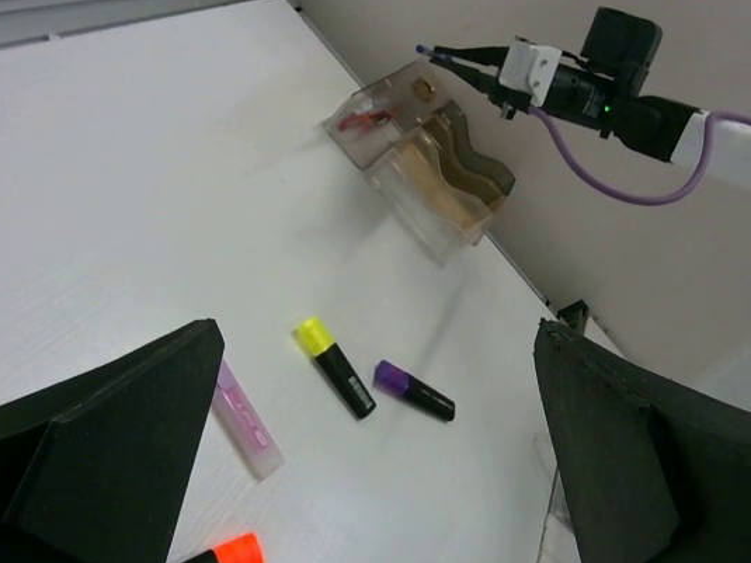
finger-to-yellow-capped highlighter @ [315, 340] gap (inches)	14
